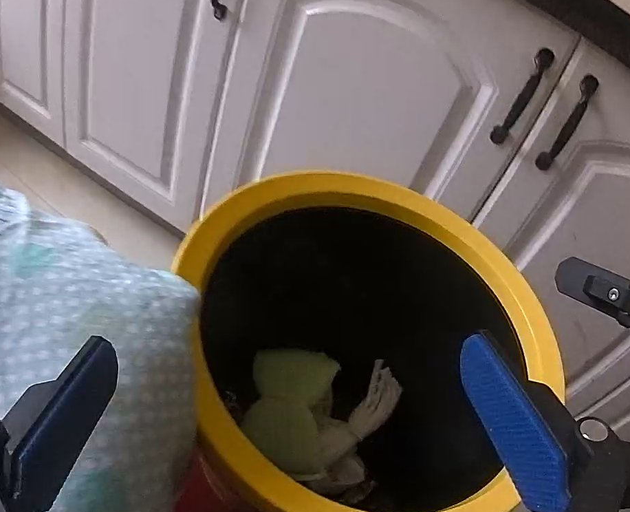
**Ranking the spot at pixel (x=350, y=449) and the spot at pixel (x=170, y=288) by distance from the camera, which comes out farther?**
The spot at pixel (x=350, y=449)

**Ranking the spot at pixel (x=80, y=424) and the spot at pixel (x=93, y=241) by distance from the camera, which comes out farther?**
The spot at pixel (x=93, y=241)

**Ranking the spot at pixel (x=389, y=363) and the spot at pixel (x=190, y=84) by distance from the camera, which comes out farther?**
The spot at pixel (x=190, y=84)

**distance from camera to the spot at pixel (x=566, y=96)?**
37.9 cm

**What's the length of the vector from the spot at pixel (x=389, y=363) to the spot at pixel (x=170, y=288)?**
29.2 cm

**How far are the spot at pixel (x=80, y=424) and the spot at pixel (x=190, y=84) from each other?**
59.5 cm

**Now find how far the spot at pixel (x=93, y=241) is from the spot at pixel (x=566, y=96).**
45.9 cm

